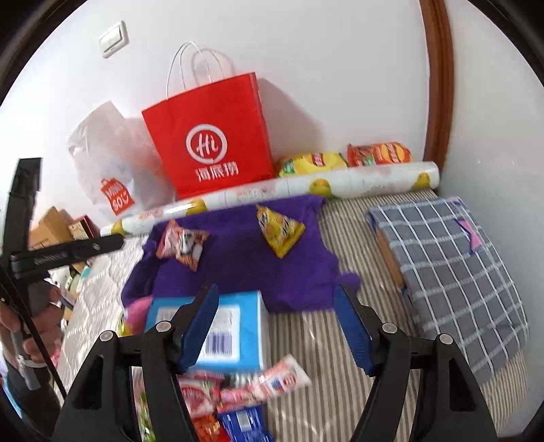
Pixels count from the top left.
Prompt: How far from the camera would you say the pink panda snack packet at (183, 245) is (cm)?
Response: 33.8 cm

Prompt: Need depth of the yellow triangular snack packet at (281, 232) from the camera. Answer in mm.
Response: 336 mm

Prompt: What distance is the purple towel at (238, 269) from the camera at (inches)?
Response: 13.0 in

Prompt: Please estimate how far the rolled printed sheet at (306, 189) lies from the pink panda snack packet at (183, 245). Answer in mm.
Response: 246 mm

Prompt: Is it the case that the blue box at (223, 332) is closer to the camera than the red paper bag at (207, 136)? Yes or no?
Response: yes

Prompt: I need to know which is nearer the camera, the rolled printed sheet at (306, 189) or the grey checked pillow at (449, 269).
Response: the grey checked pillow

